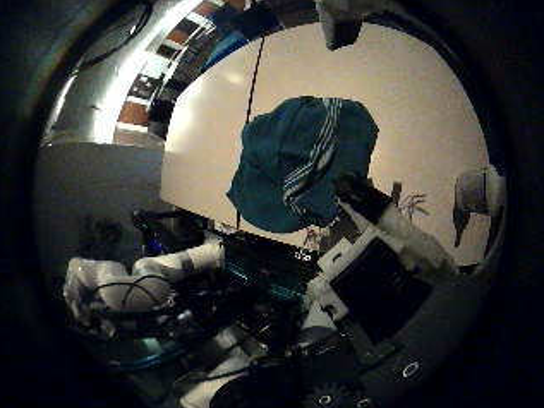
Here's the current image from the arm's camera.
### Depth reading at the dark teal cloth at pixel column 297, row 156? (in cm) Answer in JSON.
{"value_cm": 19.0}

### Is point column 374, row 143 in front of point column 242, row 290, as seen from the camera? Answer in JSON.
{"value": true}

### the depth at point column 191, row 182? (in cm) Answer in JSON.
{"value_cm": 50.2}

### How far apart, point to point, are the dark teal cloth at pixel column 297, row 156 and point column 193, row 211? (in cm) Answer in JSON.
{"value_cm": 49.5}

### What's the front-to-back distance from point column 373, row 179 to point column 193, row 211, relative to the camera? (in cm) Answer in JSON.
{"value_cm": 29.2}

